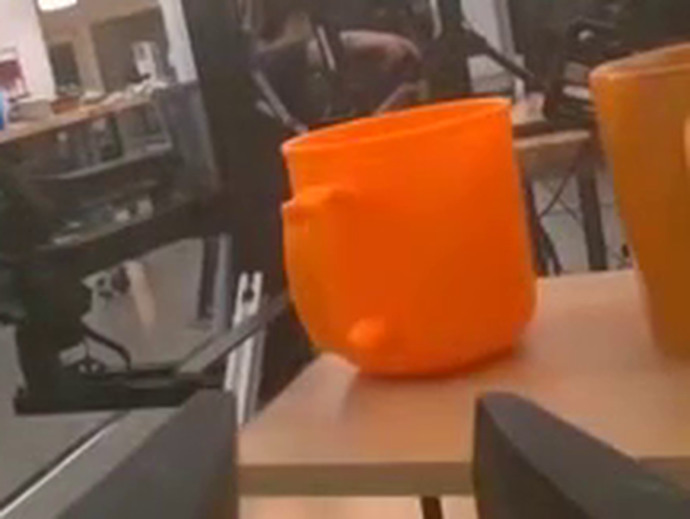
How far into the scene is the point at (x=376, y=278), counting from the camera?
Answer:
Around 366 mm
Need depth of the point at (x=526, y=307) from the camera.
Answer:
Around 395 mm
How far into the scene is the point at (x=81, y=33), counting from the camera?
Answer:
Around 3078 mm
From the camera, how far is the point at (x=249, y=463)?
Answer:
Around 338 mm
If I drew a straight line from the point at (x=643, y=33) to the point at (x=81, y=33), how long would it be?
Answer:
Around 2707 mm
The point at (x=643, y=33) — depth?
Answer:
Around 615 mm
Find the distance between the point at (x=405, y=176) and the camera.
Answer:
Around 358 mm
